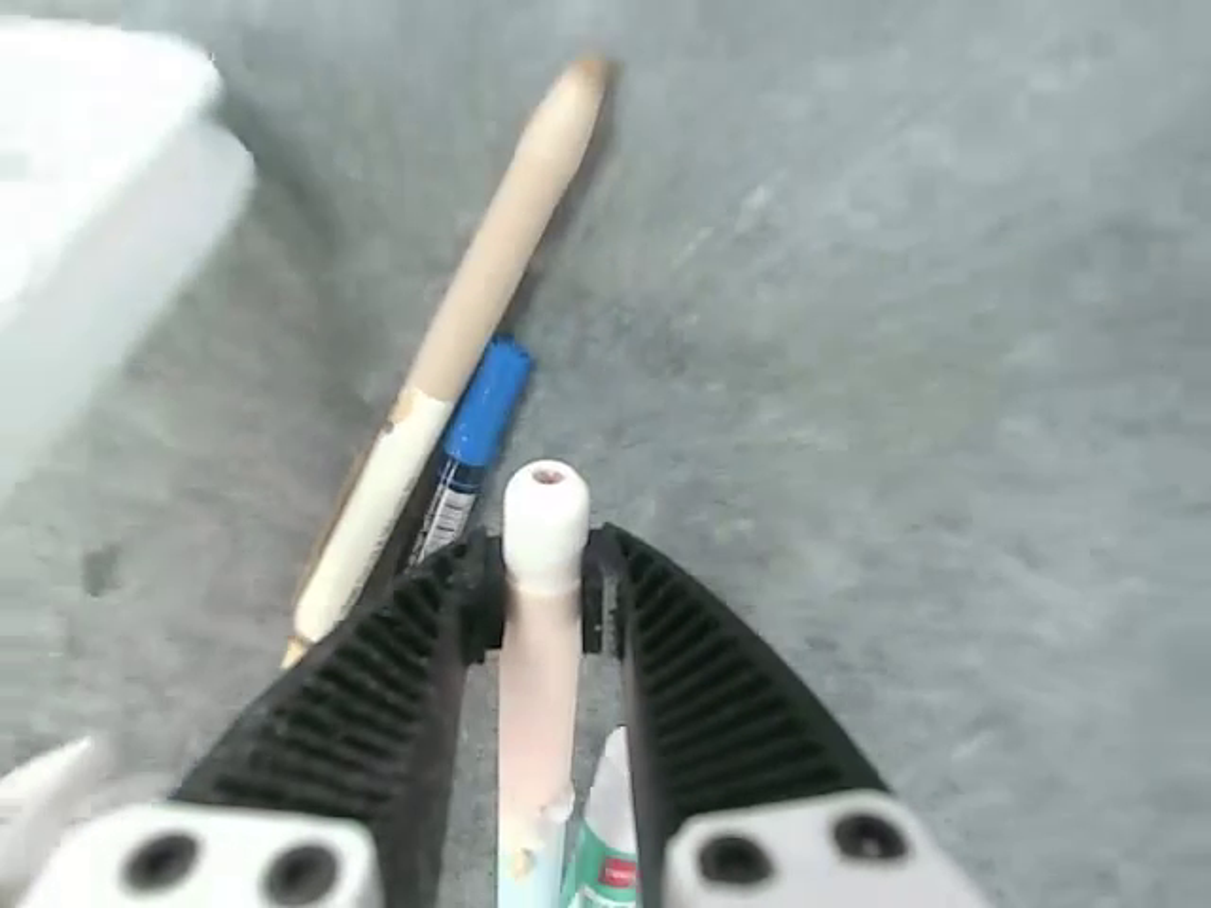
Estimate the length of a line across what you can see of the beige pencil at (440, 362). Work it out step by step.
Physical span: about 1.1 cm
Edges: (418, 351), (467, 375)
Span in the image = sqrt((467 - 418)^2 + (375 - 351)^2) = 55 px
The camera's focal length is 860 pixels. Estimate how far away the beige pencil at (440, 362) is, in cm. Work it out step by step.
Distance from the camera = focal length * physical span / span in the image = 860 * 1.1 / 55 = 17.2 cm
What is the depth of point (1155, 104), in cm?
14.9
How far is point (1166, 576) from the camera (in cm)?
18.2
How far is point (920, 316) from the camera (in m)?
0.165
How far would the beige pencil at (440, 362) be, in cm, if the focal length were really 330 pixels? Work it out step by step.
Distance from the camera = focal length * physical span / span in the image = 330 * 1.1 / 55 = 6.6 cm
